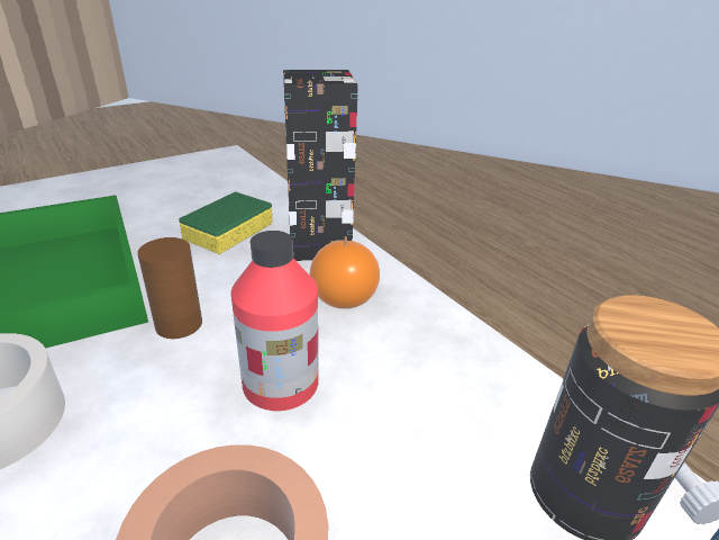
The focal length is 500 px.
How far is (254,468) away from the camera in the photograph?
297 mm

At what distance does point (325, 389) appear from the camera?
0.417 meters

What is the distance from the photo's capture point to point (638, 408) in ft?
0.834

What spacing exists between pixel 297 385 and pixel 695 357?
10.17 inches

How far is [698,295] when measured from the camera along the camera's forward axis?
208.9 centimetres

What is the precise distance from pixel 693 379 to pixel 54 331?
0.477 m

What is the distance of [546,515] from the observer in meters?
0.333

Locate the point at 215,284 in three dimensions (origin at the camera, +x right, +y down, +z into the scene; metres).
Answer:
(-0.159, 0.015, 0.540)

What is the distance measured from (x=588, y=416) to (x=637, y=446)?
0.026 meters

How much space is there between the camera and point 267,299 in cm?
34.4

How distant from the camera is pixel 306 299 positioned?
1.168 feet

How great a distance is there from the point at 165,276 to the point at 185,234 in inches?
7.66

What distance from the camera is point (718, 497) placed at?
319mm

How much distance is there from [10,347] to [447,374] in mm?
357

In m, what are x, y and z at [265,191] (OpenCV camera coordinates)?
(-0.144, -0.119, 0.750)

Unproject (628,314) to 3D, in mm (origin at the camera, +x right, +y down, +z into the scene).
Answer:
(146, 24, 277)

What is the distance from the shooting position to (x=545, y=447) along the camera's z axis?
1.059 ft
